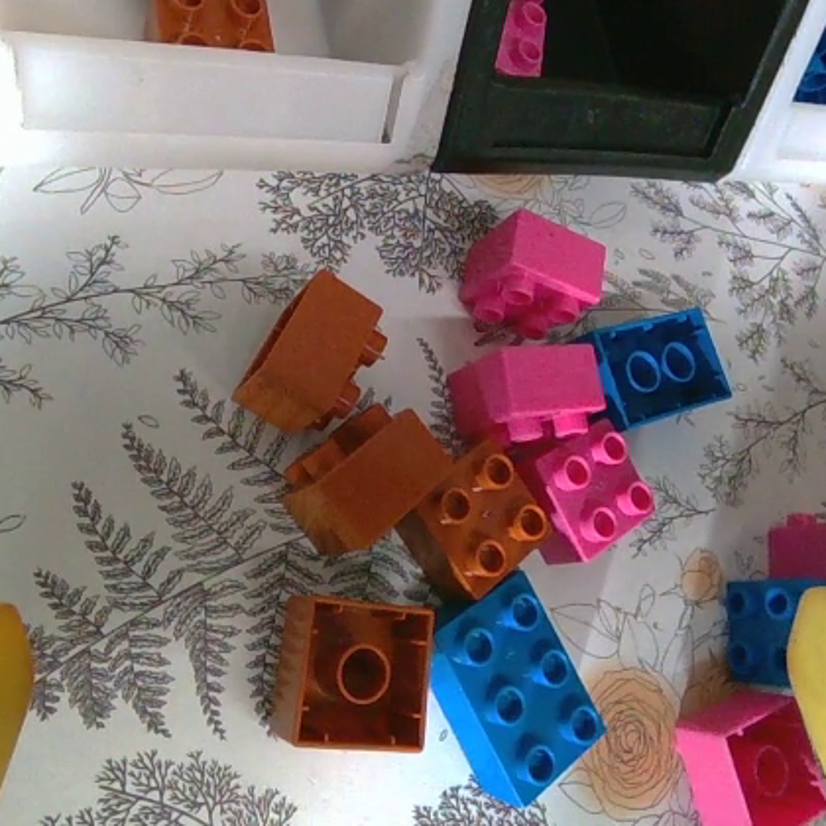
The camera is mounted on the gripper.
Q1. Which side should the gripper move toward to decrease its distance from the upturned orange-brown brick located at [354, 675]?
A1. Left

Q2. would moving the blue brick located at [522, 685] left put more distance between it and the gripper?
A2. Nope

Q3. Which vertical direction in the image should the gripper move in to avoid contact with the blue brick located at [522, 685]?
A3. Up

